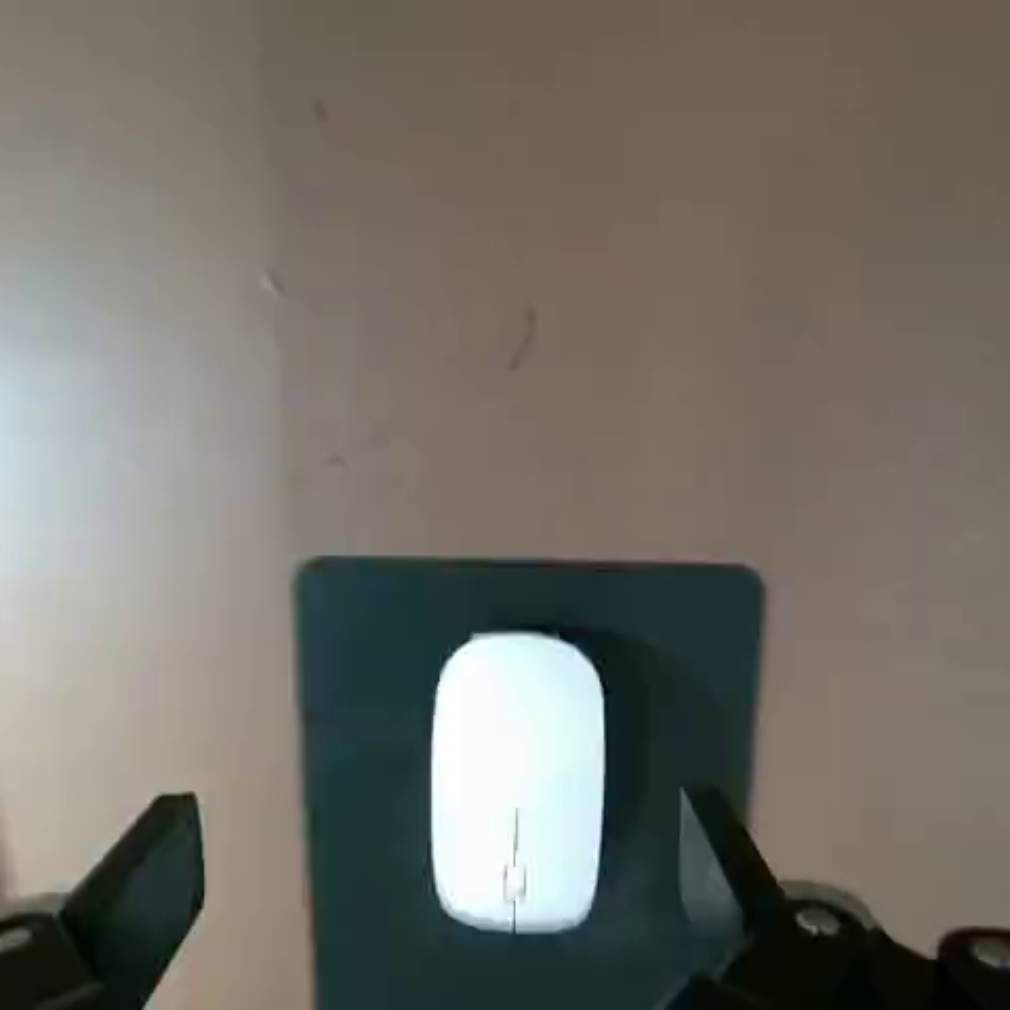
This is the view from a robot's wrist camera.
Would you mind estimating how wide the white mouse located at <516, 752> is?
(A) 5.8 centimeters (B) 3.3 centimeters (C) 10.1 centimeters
(A) 5.8 centimeters
